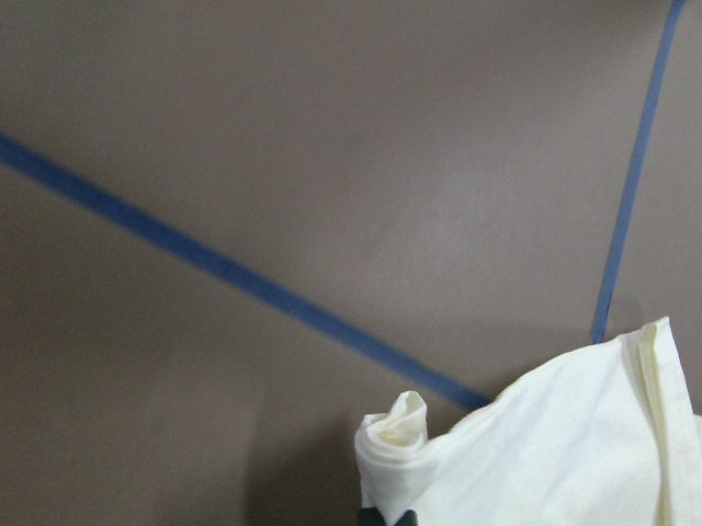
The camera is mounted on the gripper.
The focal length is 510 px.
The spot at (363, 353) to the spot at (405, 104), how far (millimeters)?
roughly 136 mm
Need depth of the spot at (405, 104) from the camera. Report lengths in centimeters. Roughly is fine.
It's 28 cm away.
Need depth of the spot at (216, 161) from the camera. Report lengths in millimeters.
I'd estimate 233 mm.
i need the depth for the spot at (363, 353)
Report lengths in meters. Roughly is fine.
I'd say 0.24 m.
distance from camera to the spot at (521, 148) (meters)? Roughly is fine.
It's roughly 0.30 m from the lens.
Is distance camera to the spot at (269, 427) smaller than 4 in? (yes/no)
No
